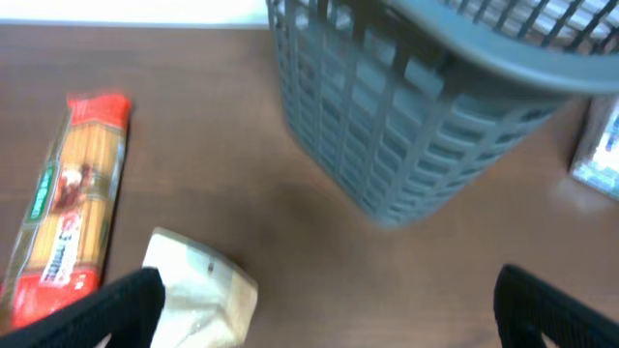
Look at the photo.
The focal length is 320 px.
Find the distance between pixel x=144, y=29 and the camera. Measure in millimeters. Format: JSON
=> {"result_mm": 547}
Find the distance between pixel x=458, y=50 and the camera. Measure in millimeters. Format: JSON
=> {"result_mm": 128}
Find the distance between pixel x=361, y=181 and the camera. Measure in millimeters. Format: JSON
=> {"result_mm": 327}
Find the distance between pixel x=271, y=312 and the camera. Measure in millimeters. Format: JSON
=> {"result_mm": 319}
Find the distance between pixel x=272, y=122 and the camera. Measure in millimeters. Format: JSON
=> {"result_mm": 455}
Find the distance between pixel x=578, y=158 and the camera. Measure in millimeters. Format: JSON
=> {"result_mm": 439}
